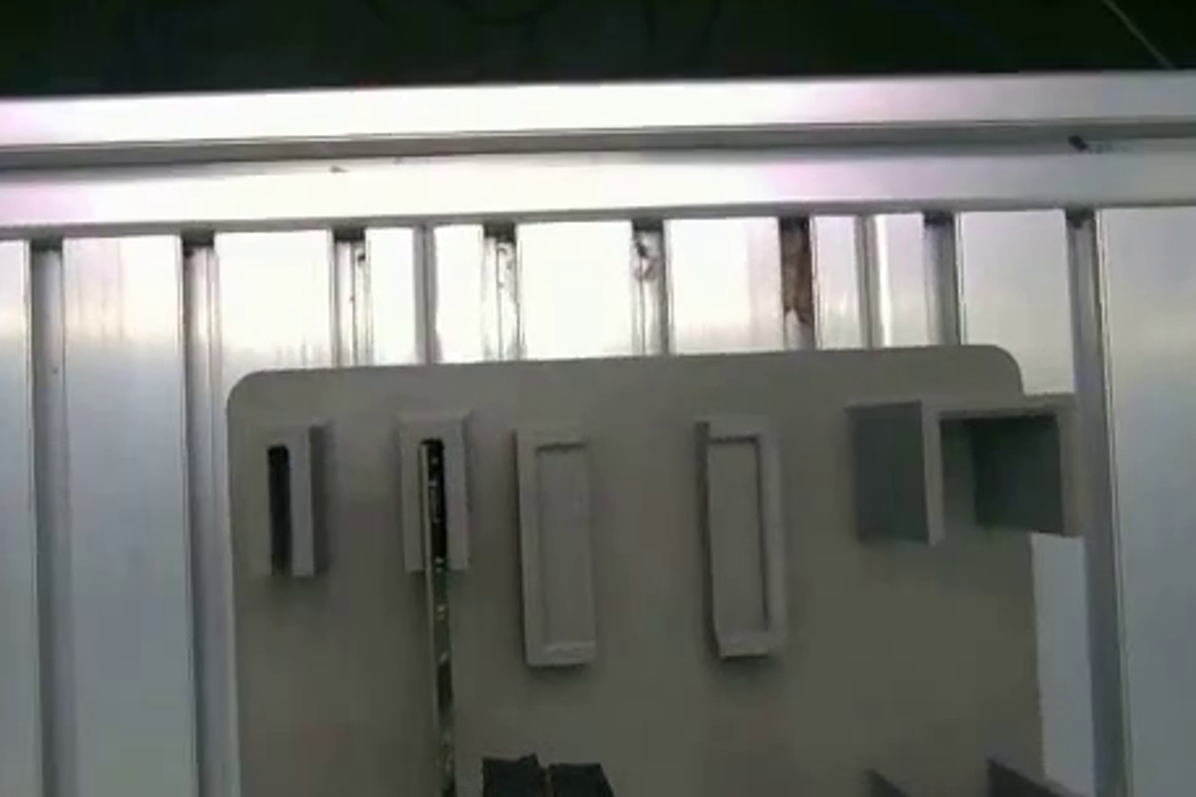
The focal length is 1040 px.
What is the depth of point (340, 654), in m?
0.263
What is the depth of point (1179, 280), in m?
0.282
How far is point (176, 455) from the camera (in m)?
0.271
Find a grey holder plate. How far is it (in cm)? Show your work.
Position in the image: (680, 610)
Edges: (239, 675), (1033, 651)
Apparent size = √((1033 - 239)² + (675 - 651)²) = 794 px
Actual size ≈ 20.6 cm
Distance = focal length × actual size / apparent size = 1040 × 20.6 / 794 = 27.0 cm
